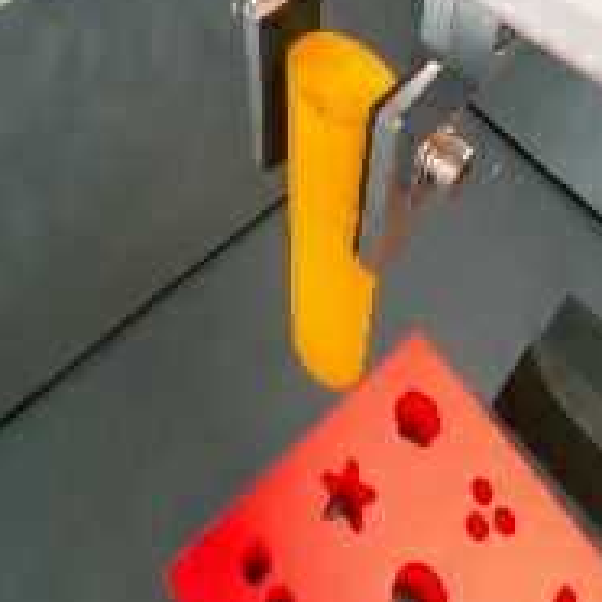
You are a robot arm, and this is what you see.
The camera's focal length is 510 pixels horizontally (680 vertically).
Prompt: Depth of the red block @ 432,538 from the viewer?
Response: 33.2 centimeters

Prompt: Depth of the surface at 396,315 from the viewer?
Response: 46.9 centimeters

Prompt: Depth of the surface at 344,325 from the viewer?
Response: 18.0 centimeters

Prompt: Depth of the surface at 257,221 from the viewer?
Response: 50.9 centimeters

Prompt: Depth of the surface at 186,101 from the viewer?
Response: 45.1 centimeters

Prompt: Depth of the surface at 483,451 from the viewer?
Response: 36.2 centimeters

